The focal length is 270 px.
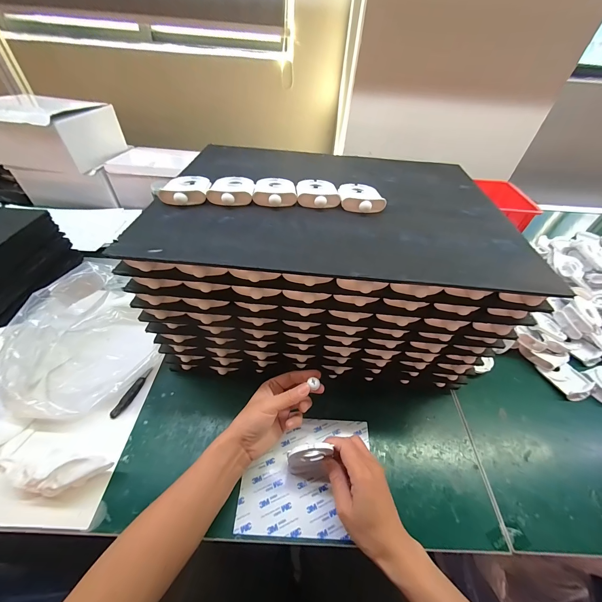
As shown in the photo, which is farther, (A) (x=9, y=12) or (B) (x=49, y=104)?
(A) (x=9, y=12)

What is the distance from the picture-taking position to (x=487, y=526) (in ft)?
1.090

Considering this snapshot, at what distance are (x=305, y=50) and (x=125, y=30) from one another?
2.641ft

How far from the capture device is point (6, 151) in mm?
644

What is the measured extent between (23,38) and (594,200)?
2324mm

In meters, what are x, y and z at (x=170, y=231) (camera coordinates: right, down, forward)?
(-0.146, -0.078, 0.304)

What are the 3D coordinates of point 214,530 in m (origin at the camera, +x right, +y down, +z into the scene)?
(-0.099, 0.262, 0.310)

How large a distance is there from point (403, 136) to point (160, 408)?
4.264ft

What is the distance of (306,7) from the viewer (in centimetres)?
111.7

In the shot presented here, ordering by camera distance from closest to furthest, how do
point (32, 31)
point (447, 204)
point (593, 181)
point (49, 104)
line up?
point (447, 204)
point (49, 104)
point (593, 181)
point (32, 31)

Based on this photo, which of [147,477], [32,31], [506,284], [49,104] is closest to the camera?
[506,284]

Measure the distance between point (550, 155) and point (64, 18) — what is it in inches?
81.24

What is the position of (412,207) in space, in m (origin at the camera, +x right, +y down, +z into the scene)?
(0.157, -0.131, 0.382)

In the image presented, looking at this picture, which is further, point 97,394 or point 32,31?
point 32,31

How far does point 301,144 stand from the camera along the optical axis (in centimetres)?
153.7

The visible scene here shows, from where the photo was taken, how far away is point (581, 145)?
3.310 ft

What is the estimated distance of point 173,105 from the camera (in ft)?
5.468

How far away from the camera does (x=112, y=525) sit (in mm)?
313

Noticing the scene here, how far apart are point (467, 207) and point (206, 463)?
48.2 cm

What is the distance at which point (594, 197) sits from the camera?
1.002 m

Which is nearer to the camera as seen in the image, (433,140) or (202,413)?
(202,413)

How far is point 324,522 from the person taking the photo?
325 millimetres

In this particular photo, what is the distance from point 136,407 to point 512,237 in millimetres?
572
